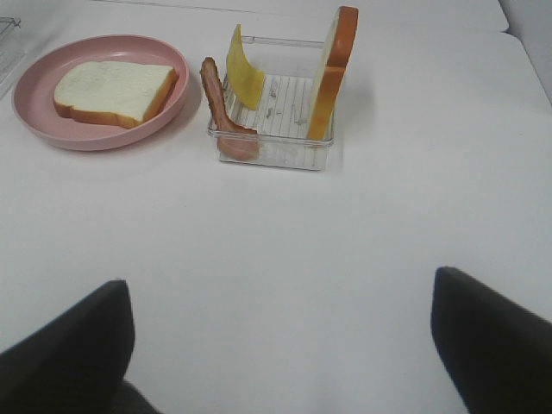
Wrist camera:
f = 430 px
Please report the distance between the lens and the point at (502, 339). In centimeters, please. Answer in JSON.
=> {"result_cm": 8.8}
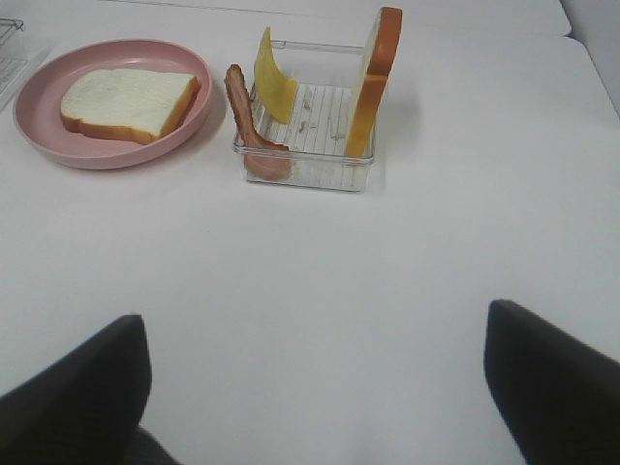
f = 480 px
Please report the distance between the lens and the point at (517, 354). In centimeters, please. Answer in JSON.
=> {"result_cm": 10.4}
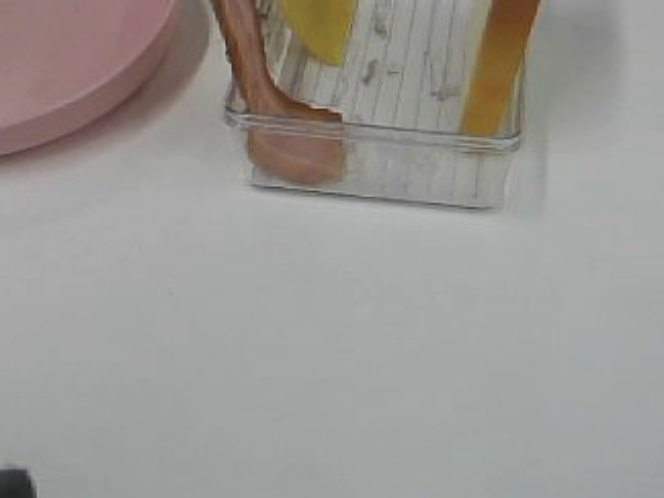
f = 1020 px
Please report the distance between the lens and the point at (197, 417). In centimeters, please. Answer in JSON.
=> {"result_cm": 40.9}
